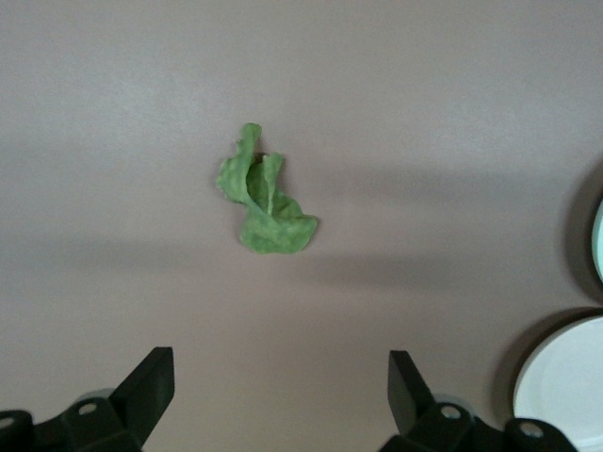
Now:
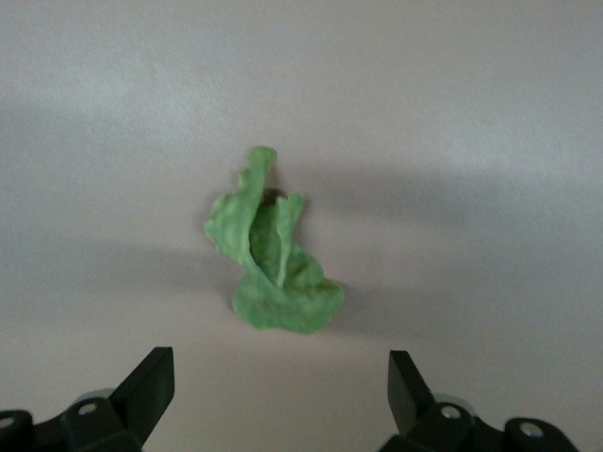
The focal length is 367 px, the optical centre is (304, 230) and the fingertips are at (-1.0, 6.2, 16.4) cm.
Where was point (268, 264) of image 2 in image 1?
[261, 201]
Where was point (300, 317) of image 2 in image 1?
[285, 237]
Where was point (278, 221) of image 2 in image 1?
[264, 171]
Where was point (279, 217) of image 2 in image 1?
[265, 168]
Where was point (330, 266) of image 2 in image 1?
[306, 205]
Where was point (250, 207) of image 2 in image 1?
[245, 163]
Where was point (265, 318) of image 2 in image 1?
[263, 243]
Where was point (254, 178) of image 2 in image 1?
[247, 144]
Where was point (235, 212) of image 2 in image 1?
[235, 168]
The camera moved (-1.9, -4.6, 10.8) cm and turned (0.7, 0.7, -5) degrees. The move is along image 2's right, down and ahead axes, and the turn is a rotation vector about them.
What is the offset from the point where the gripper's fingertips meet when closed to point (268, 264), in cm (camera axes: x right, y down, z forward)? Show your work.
Same point in image 1: (261, 201)
Lens distortion: small
Without the rotation = (261, 201) rotated by (-0.7, -0.7, 5) degrees = (259, 202)
Shift in y = 202 - 264 = -62 px
Pixels from centre = 202 - 230 = -28 px
Depth = (focal length · move down - pixels from centre · move ahead) / shift = (367 · (-4.6) - (-28) · 10.8) / (-62) = (-1688.2 - (-302.4)) / (-62) = -1385.8 / (-62) = 22.4 cm
Right of the camera = (x - centre x) · depth / focal length = (268 - 304) · 22.4 / 367 = -2.2 cm
Down from the camera = (y - centre y) · depth / focal length = (264 - 230) · 22.4 / 367 = 2.1 cm
Offset = (right, down, depth) - fingertips = (-2.2, 2.1, 22.4) - (-1.0, 6.2, 16.4) = (-1.2, -4.1, 6.0) cm
Between the fingers? no
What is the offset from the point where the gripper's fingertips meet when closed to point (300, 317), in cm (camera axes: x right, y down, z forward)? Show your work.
Same point in image 1: (285, 237)
Lens distortion: small
Without the rotation = (285, 237) rotated by (-0.7, -0.7, 5) degrees = (280, 240)
Shift in y = 240 - 317 = -77 px
Pixels from centre = 240 - 230 = 10 px
Depth = (focal length · move down - pixels from centre · move ahead) / shift = (367 · (-4.6) - 10 · 10.8) / (-77) = (-1688.2 - 108) / (-77) = -1796.2 / (-77) = 23.3 cm
Right of the camera = (x - centre x) · depth / focal length = (300 - 304) · 23.3 / 367 = -0.3 cm
Down from the camera = (y - centre y) · depth / focal length = (317 - 230) · 23.3 / 367 = 5.5 cm
Offset = (right, down, depth) - fingertips = (-0.3, 5.5, 23.3) - (-1.0, 6.2, 16.4) = (0.7, -0.7, 6.9) cm
Between the fingers? no
